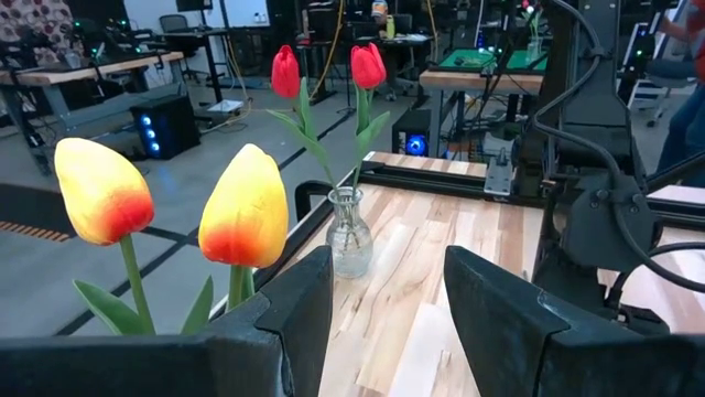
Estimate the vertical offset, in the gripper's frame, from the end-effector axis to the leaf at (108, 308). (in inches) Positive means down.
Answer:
1.5
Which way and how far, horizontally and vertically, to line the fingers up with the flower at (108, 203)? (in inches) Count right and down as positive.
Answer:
(-4.3, -0.3)
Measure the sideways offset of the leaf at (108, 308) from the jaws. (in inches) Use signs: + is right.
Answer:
-4.6
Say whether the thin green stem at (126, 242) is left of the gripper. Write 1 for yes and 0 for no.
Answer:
1
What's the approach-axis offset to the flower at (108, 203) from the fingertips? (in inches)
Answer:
1.4
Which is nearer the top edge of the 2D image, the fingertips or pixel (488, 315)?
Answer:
the fingertips
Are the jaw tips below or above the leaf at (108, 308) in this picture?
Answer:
above
